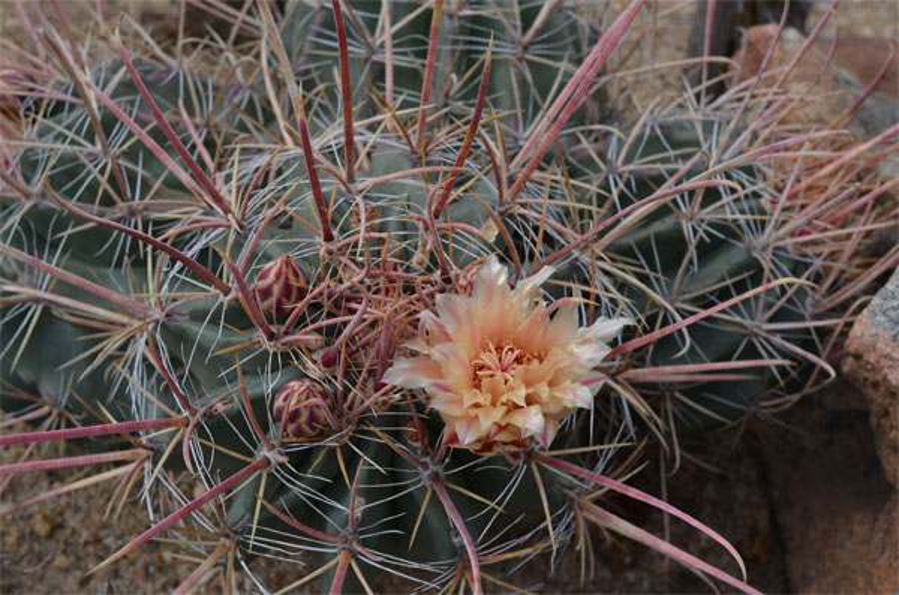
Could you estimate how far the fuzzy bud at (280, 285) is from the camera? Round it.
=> Somewhere near 0.39 meters.
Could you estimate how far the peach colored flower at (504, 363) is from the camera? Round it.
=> Somewhere near 0.35 meters.
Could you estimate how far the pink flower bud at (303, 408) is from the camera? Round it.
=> Somewhere near 0.37 meters.
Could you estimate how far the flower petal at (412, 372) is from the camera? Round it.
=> Somewhere near 0.36 meters.
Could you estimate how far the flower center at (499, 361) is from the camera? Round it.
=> Somewhere near 0.36 meters.
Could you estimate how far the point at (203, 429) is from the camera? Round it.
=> Somewhere near 0.41 meters.
